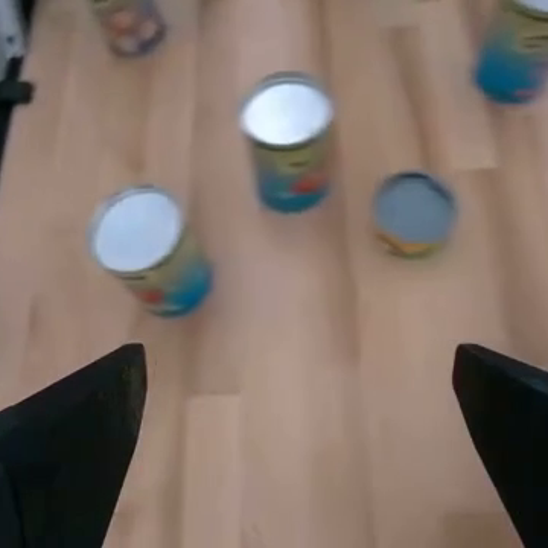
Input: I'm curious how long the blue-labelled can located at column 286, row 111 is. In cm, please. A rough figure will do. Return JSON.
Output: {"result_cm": 11}
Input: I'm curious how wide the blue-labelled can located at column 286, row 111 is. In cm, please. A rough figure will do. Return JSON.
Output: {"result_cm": 6}
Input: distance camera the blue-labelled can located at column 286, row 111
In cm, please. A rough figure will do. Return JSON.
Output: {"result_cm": 36}
